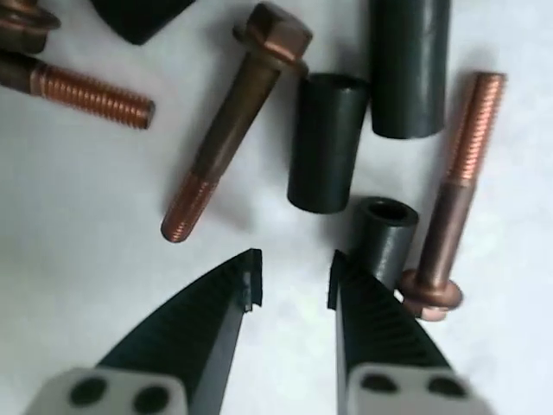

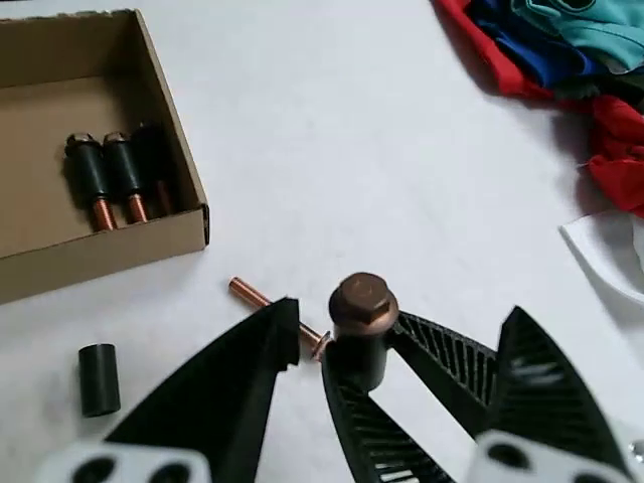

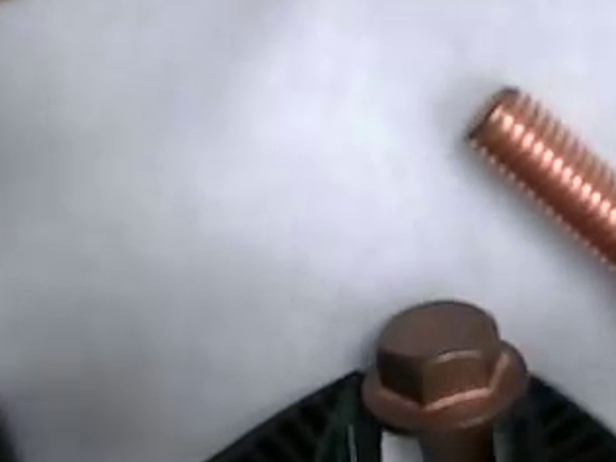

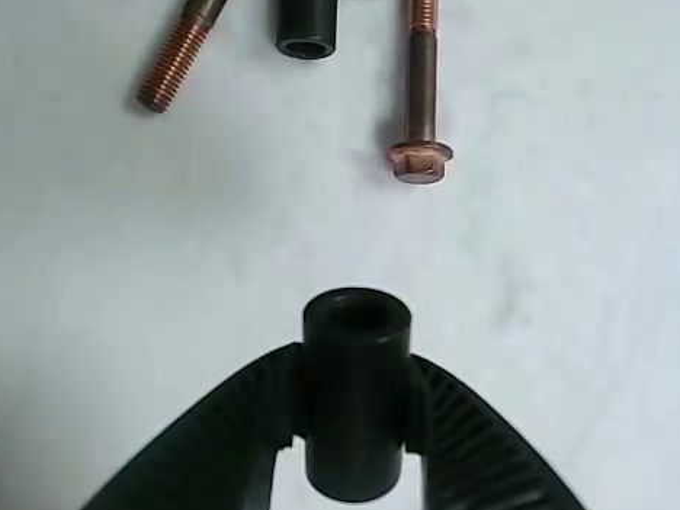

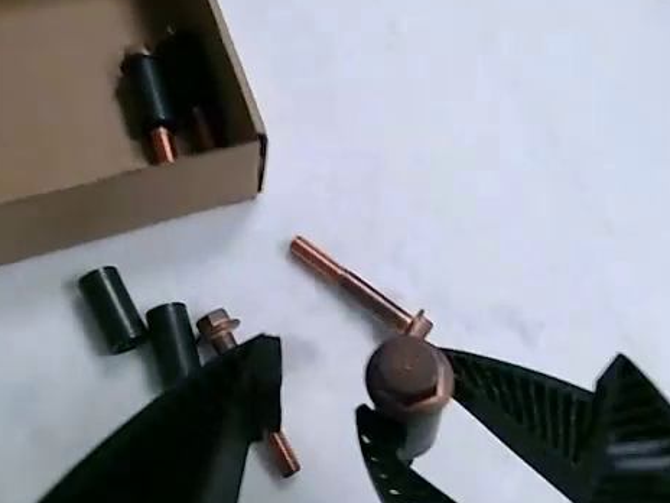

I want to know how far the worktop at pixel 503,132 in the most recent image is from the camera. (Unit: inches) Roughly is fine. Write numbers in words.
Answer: Fourteen inches.
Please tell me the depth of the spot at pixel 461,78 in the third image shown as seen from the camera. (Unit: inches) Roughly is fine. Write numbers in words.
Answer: Four inches.
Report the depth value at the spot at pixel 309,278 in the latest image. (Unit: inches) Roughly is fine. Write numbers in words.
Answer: Twelve inches.
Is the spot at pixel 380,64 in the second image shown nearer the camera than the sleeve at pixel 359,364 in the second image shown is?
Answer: No.
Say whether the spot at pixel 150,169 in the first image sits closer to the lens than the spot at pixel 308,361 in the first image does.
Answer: Yes.
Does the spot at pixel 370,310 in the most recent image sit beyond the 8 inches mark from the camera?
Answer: Yes.
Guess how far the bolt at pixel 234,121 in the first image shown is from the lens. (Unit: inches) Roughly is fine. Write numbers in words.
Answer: Four inches.
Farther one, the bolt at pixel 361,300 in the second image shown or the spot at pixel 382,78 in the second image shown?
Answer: The spot at pixel 382,78 in the second image shown.
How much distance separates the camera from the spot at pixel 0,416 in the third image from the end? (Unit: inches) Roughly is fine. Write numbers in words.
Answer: Five inches.
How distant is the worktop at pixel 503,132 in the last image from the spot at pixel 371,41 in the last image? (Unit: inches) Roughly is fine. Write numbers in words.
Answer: Three inches.
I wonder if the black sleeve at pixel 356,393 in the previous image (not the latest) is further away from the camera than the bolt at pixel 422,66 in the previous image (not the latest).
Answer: No.
